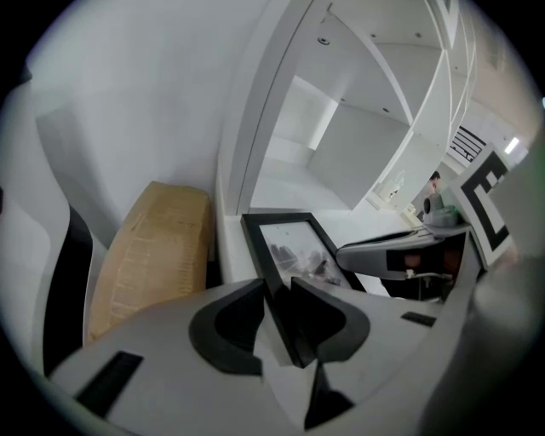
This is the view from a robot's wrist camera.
(1) Which of the surface at [272, 287] and the surface at [355, 163] is at the front, depth-wise?
Solution: the surface at [272, 287]
(2) Tell me how far into the scene the surface at [228, 255] sits, measured from the camera. A rough figure will do.
Solution: 12 cm
(3) Looking at this photo, what's the depth of the surface at [255, 154]? A rough figure will do.
Solution: 11 cm
(4) What's the z-distance of the surface at [273, 215] from the camera? A rough figure will do.
Solution: 17 cm
(5) How far from the camera would you say the surface at [243, 191] is? A rough figure will do.
Solution: 14 cm
(6) what depth is the surface at [218, 297] at
A rough figure will do.
Solution: 6 cm
